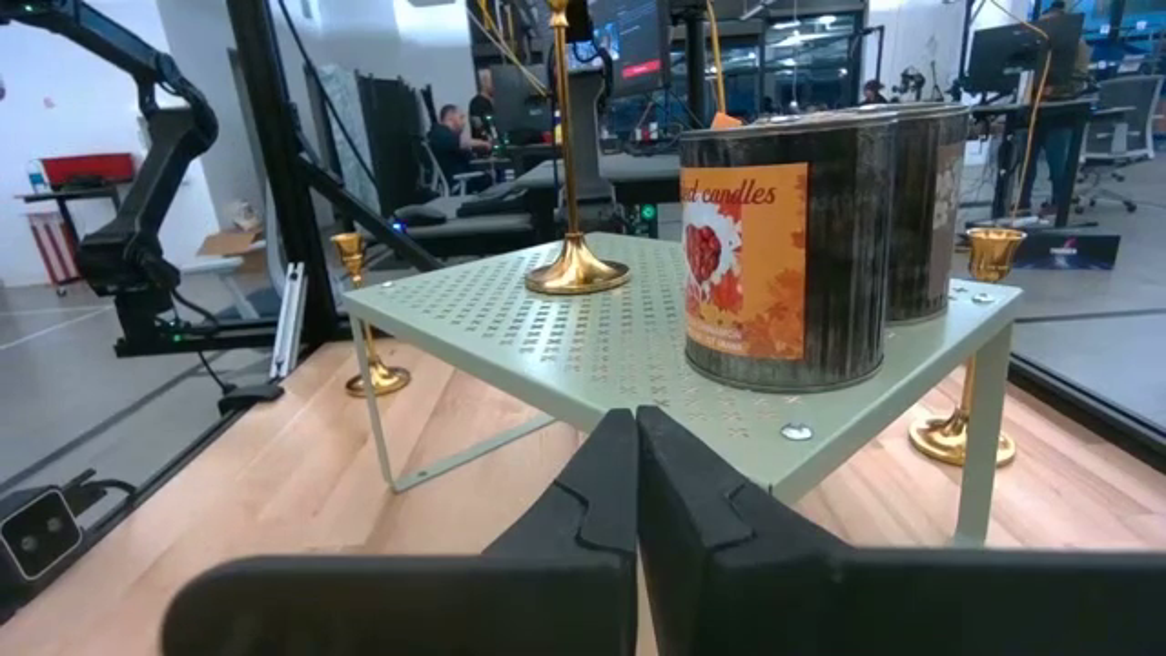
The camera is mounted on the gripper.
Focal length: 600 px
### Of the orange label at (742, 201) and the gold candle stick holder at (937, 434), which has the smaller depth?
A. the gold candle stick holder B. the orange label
B.

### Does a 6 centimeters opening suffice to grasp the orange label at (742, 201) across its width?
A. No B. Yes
B.

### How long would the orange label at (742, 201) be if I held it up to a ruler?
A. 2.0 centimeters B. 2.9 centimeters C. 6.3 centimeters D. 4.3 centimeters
C.

